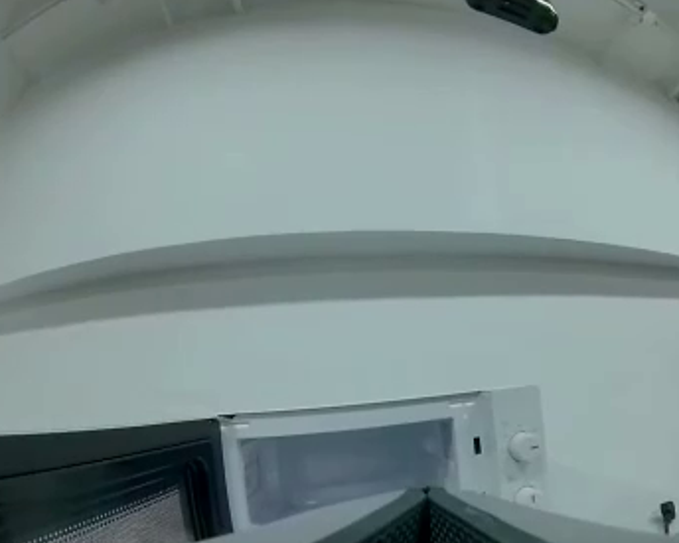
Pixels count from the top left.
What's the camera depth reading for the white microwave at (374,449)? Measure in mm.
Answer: 534 mm
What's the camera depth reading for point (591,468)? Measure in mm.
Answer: 625 mm
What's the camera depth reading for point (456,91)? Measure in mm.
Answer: 1088 mm
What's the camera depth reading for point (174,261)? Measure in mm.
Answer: 956 mm
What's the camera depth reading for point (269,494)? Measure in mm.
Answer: 451 mm
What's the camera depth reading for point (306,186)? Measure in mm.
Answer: 914 mm
